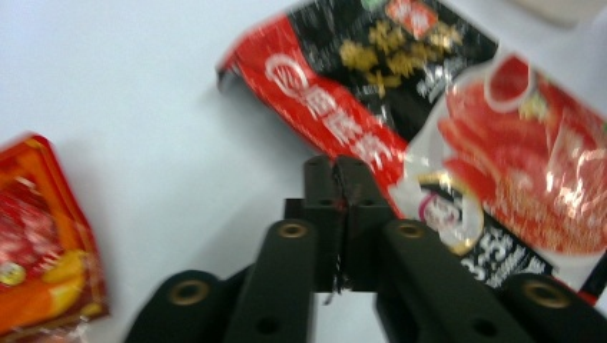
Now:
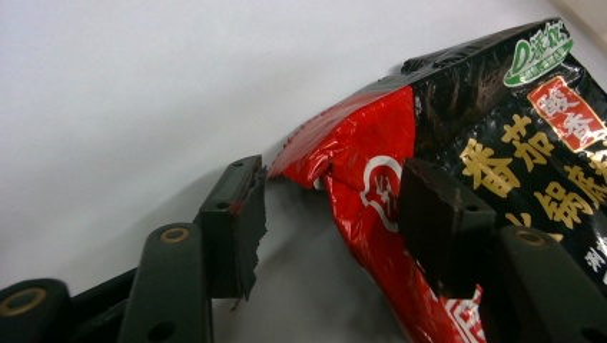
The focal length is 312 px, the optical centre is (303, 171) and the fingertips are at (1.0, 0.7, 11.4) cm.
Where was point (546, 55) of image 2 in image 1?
out of view
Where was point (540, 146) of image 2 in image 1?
[396, 41]
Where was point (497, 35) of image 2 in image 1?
out of view
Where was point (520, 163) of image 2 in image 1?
[380, 52]
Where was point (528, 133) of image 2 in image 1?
[389, 35]
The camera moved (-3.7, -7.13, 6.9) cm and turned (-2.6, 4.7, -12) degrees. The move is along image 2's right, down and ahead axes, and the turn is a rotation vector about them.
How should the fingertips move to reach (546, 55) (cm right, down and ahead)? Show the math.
Same point in image 1: out of view, so can't triangulate
Depth by eye ≈ 13.1 cm
Right of the camera ≈ 10.3 cm
Down from the camera ≈ -5.0 cm
From the fingertips = (right, down, depth) - fingertips = (10.3, -5.0, 13.1) - (1.0, 0.7, 11.4) = (9.3, -5.7, 1.7) cm
If I closed now, would that point be between the fingertips? no
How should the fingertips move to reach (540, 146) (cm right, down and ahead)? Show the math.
Same point in image 1: (396, 41)
Lens distortion: small
Without the rotation = (396, 41) rotated by (2.6, -4.7, 12) degrees = (396, 47)
Disparity in x = 396 - 540 = -144 px
Pixels from centre = 396 - 303 = 93 px
Depth = (focal length × move right - pixels from centre × move ahead) / disparity = (312 × (-3.7) - 93 × 6.9) / (-144) = (-1154.4 - 641.7) / (-144) = -1796.1 / (-144) = 12.5 cm
Right of the camera = (x - centre x) × depth / focal length = (540 - 303) × 12.5 / 312 = 9.5 cm
Down from the camera = (y - centre y) × depth / focal length = (146 - 171) × 12.5 / 312 = -1.0 cm
From the fingertips = (right, down, depth) - fingertips = (9.5, -1.0, 12.5) - (1.0, 0.7, 11.4) = (8.5, -1.7, 1.1) cm
If I closed now, would that point be between the fingertips? no
